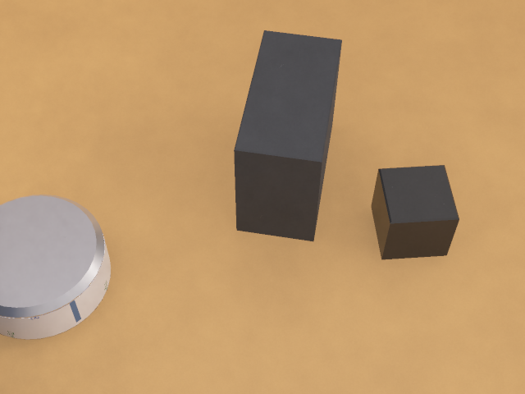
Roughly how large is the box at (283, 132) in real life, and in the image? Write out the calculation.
Physical size ≈ 12.7 cm
Opposite edges: (267, 234), (299, 34)
Apparent size = sqrt((299 - 267)^2 + (234 - 34)^2) = 203 px
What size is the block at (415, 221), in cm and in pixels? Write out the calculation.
Physical size ≈ 5.7 cm
Opposite edges: (412, 167), (417, 257)
Apparent size = sqrt((417 - 412)^2 + (257 - 167)^2) = 90 px
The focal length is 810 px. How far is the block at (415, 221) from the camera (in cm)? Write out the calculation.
Depth = focal length * physical size / apparent size = 810 * 5.7 / 90 = 51.3 cm
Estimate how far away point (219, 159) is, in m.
0.56
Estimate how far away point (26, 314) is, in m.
0.45
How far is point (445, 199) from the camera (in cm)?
48.4
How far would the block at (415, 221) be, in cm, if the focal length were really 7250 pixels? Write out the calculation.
Depth = focal length * physical size / apparent size = 7250 * 5.7 / 90 = 459.2 cm
